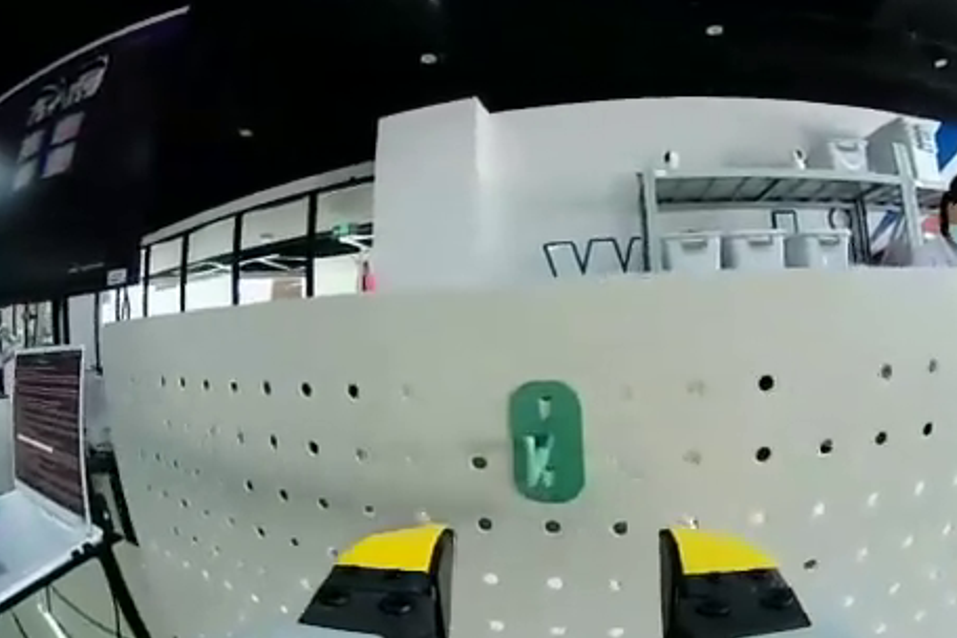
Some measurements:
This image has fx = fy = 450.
**Question:** If this picture were projected onto a screen, which side would the pegboard at pixel column 859, row 458 be on for the audience in front: right or left?
A) right
B) left
**Answer:** A

**Question:** If the robot shifts sideways to the camera's left, does it go away from or toward the pegboard at pixel column 859, row 458?
A) toward
B) away from
**Answer:** B

